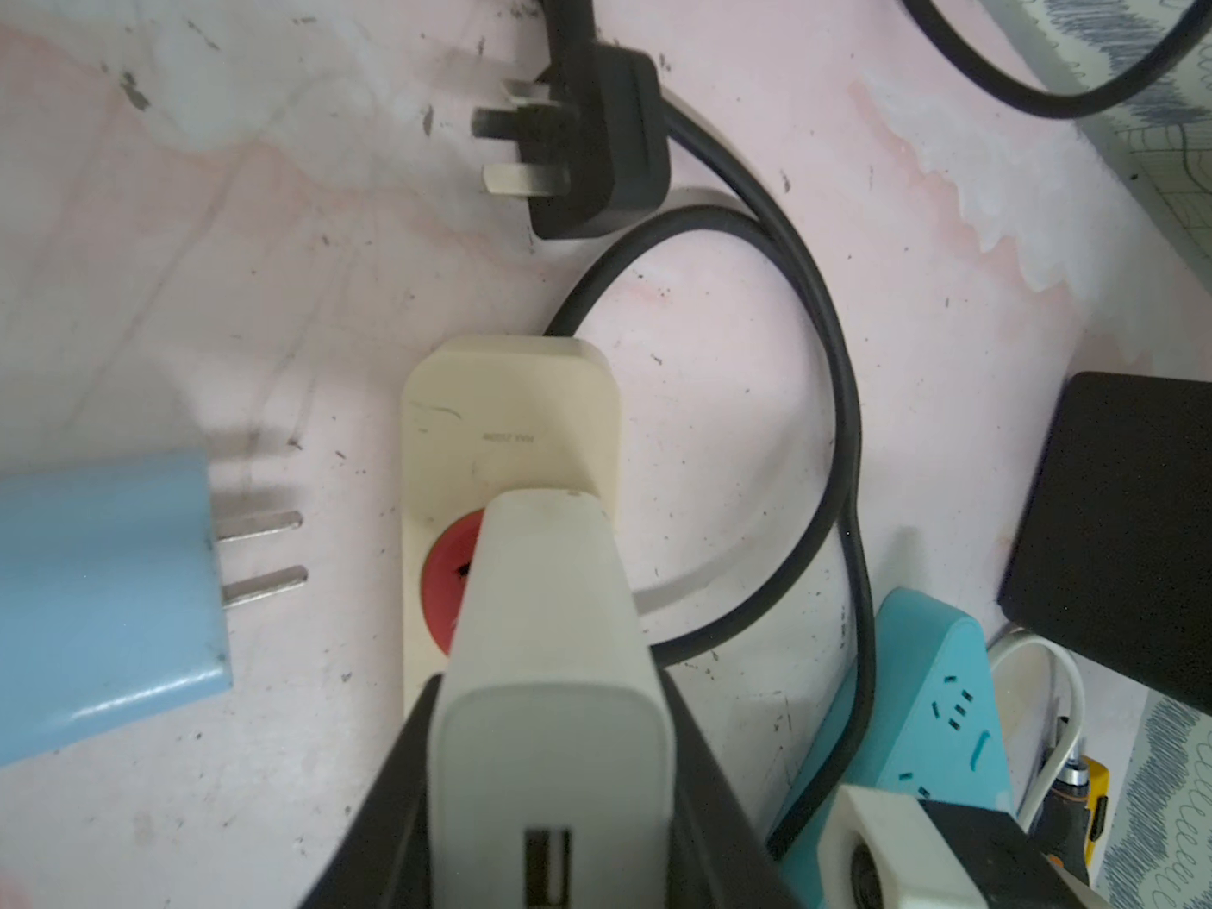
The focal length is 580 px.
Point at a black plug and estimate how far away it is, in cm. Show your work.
Pixel: (588, 120)
Endpoints: (473, 129), (660, 93)
Apparent span = √((660 − 473)² + (129 − 93)²) = 190 px
Actual span ≈ 4.1 cm
Distance from the camera = focal length × actual span / apparent span = 580 × 4.1 / 190 = 12.5 cm
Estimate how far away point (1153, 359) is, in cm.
40.0
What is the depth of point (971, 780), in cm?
24.6
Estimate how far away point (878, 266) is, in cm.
22.5
